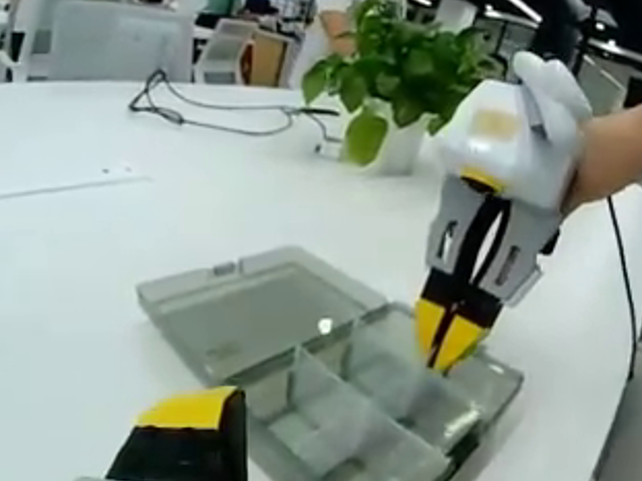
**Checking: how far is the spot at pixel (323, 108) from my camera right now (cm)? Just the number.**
119.0

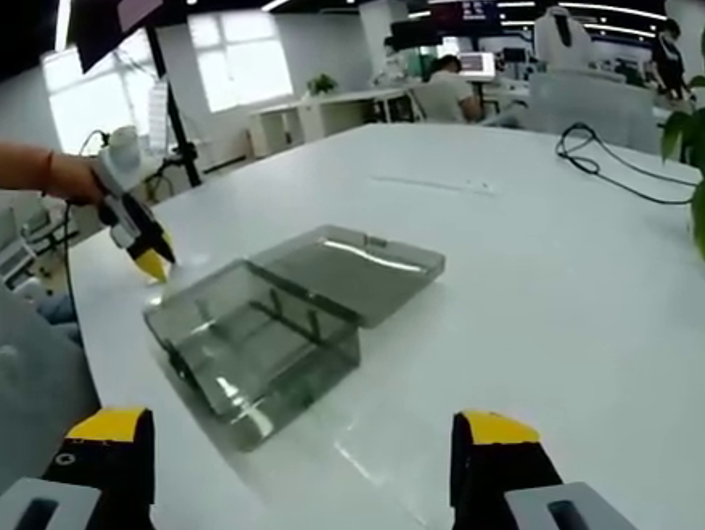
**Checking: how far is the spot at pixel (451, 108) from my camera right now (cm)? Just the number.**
205.1

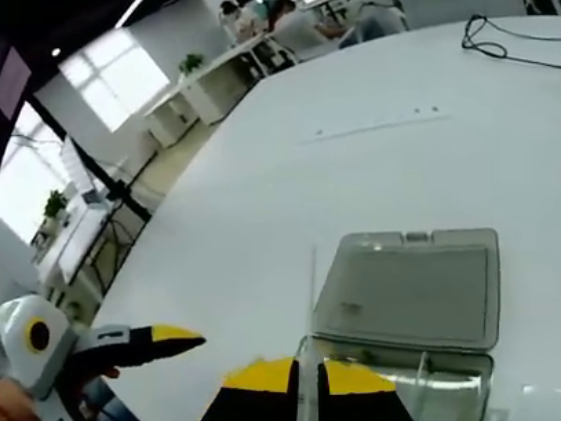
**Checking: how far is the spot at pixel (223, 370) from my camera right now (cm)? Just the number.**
31.0

